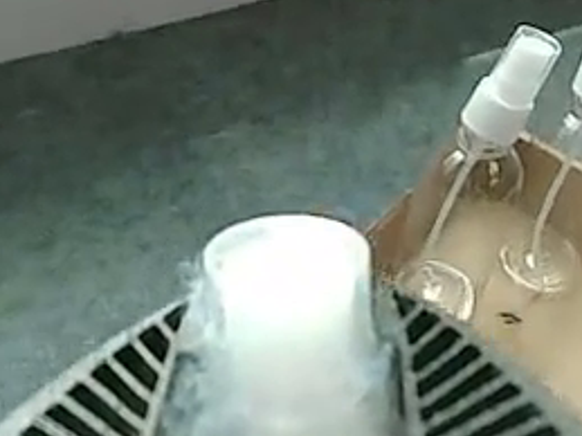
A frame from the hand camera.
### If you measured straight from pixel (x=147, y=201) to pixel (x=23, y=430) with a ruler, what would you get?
38.9 cm.

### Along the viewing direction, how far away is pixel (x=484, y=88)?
37.2 cm.

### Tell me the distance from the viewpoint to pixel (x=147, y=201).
49.1 cm.

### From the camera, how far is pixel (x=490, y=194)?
50.5 cm.

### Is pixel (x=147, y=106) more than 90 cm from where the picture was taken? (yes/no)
No.

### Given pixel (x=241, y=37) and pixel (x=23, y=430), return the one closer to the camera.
Pixel (x=23, y=430).

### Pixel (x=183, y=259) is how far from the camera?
46.9 cm.

